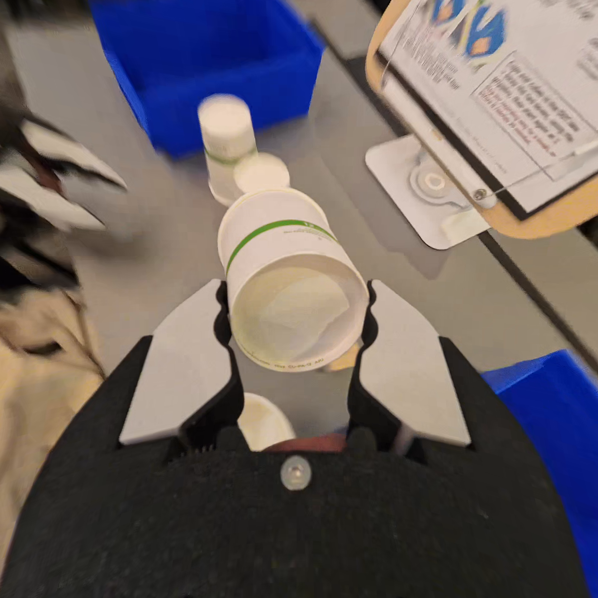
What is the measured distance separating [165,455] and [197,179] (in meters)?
0.443

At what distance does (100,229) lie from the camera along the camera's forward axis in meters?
0.366

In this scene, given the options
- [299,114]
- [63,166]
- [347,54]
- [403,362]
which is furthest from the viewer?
[347,54]

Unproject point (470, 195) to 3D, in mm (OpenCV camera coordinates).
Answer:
(190, -115, 279)

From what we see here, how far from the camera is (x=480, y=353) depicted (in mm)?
351

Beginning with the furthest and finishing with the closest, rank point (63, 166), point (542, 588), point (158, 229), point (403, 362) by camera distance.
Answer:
point (158, 229) > point (63, 166) > point (403, 362) > point (542, 588)

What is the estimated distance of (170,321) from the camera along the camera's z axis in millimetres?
94

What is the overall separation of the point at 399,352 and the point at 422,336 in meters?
0.013

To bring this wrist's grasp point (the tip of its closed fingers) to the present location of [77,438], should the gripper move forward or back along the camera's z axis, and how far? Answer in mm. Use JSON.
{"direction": "back", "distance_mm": 85}

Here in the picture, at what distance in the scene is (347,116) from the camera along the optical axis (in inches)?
19.13

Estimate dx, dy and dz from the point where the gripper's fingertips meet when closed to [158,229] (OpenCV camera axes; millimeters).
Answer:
(-209, -95, 231)

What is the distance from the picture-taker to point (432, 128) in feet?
0.980

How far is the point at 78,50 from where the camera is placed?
478 millimetres

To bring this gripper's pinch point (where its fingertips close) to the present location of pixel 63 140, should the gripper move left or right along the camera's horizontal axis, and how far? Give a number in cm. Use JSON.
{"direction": "left", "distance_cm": 25.8}

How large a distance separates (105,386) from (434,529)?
0.271 feet

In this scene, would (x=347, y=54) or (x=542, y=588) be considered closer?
(x=542, y=588)

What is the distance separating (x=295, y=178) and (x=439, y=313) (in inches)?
12.39

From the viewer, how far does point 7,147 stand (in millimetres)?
254

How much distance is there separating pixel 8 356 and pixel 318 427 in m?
0.396

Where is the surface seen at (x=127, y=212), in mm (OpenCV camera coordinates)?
(-259, -131, 380)

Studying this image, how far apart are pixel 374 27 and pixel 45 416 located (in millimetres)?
975

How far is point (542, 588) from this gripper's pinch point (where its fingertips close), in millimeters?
124

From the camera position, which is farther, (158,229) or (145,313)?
(158,229)

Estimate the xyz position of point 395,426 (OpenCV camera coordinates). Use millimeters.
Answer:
(24, 32, 63)

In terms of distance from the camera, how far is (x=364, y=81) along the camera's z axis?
20.63 inches

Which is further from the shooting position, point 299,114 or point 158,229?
point 299,114

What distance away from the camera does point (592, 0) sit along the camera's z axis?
20.6 cm
